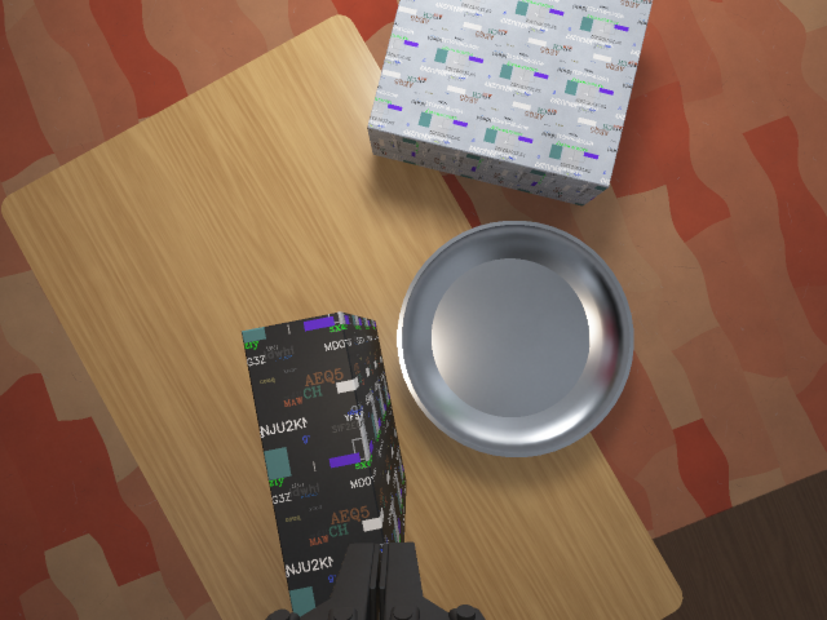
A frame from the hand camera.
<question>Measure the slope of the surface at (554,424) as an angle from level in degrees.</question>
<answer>26°</answer>
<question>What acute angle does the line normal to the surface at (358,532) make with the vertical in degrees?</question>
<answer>0°</answer>
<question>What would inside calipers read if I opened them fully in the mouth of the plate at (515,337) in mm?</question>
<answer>209 millimeters</answer>
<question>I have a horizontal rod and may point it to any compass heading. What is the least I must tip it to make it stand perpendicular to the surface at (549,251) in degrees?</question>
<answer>64°</answer>
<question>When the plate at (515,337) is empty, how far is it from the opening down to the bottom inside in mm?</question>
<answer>23 millimeters</answer>
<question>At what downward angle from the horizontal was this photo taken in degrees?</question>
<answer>88°</answer>
